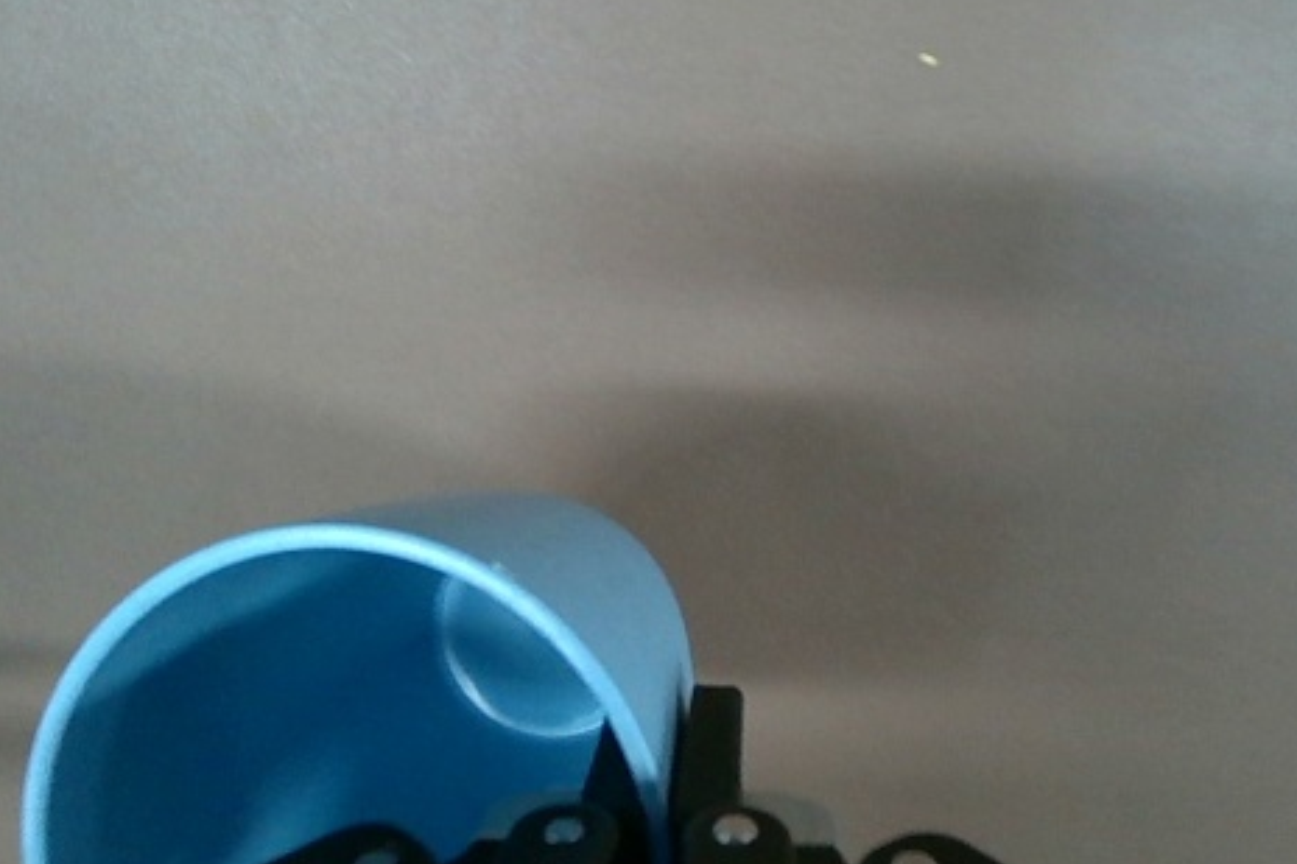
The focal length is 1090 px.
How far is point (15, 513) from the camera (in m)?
0.268
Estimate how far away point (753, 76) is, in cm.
25.8
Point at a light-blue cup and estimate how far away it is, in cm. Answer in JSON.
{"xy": [320, 680], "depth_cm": 18.6}
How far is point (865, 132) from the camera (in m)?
0.263
